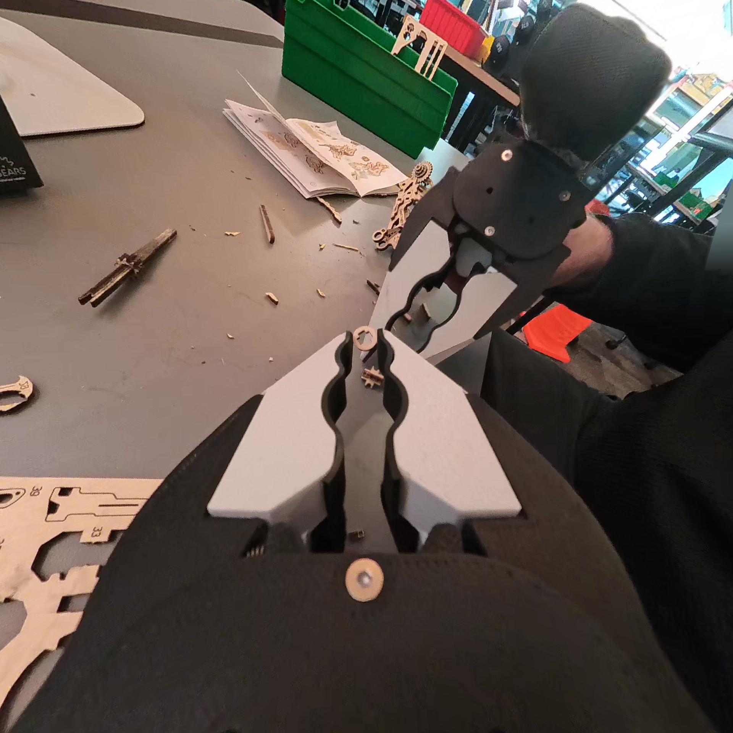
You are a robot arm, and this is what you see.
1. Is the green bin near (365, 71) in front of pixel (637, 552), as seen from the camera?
No
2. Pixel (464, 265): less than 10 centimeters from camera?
No
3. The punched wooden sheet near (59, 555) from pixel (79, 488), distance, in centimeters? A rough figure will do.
2 centimeters
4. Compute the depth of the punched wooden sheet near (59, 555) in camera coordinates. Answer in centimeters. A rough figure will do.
12 centimeters
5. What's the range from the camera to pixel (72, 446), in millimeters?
135 millimeters
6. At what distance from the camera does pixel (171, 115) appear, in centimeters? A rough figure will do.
31 centimeters
